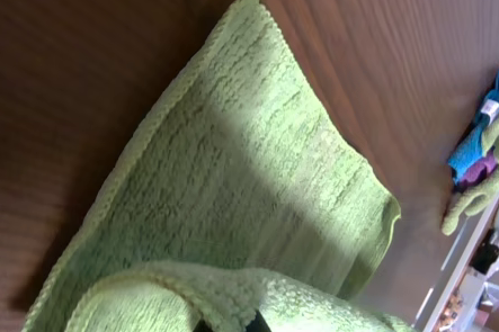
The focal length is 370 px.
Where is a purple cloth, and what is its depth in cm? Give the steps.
Location: (479, 171)
Endpoints: (460, 186), (494, 159)
Size in pixels = sqrt((494 - 460)**2 + (186 - 159)**2) = 43 px
True size ~ 5.8 cm
Distance = focal length * true size / size in pixels = 370 * 5.8 / 43 = 49.9 cm
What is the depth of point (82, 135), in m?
0.11
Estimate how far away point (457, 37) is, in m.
0.32
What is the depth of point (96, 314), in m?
0.13
